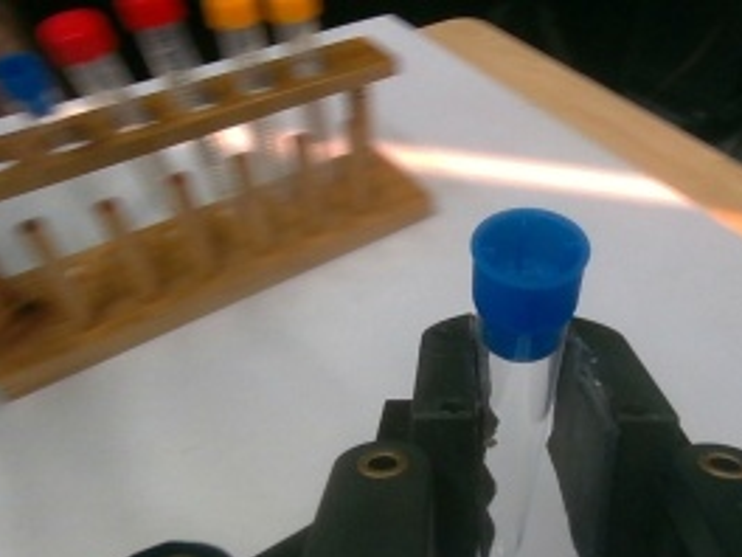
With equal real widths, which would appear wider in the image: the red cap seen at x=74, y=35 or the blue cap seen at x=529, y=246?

the blue cap

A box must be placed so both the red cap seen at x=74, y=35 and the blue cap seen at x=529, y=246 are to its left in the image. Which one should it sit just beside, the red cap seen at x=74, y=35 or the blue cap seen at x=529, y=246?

the blue cap

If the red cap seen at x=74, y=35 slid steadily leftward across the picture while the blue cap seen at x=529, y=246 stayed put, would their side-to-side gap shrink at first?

no

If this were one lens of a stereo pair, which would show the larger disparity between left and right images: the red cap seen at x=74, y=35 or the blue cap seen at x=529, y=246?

the blue cap

